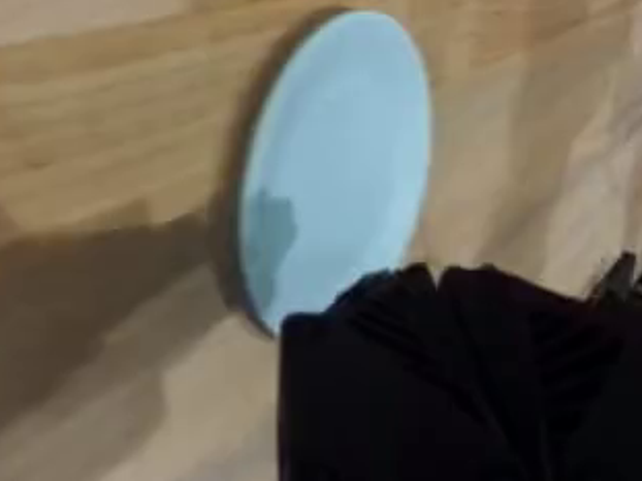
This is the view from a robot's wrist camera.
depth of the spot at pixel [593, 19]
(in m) 0.474m.
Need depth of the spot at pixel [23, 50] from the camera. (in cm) 15.0cm.
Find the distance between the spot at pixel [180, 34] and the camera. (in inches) 7.3in.
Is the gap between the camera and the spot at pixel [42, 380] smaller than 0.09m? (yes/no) No.
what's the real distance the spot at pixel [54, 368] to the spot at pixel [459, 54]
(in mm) 221mm.
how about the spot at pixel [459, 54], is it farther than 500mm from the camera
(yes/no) No.
